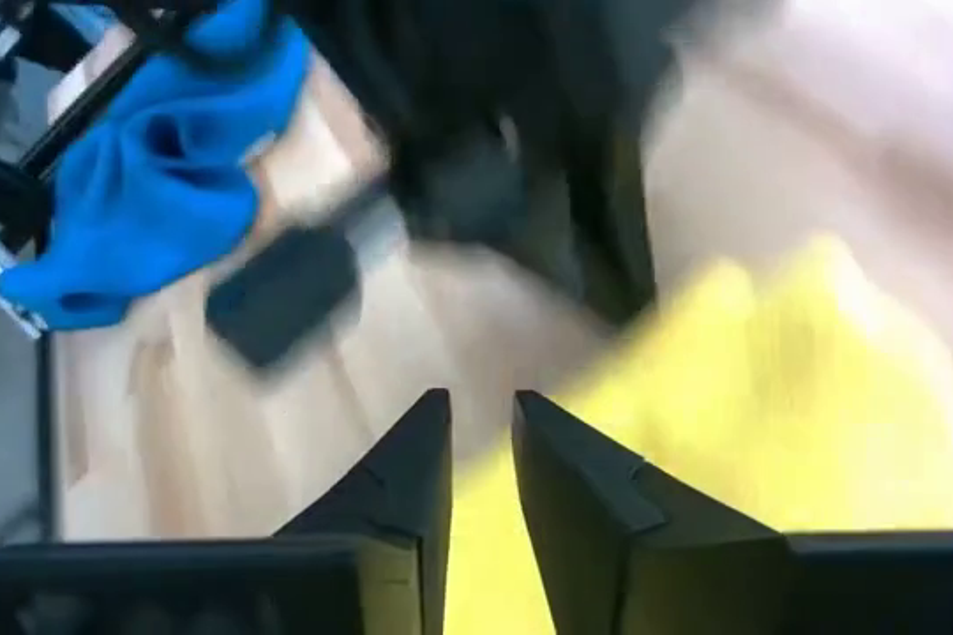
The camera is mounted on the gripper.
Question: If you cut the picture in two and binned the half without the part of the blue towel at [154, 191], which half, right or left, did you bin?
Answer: right

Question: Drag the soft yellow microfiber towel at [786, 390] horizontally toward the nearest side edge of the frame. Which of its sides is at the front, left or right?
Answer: right

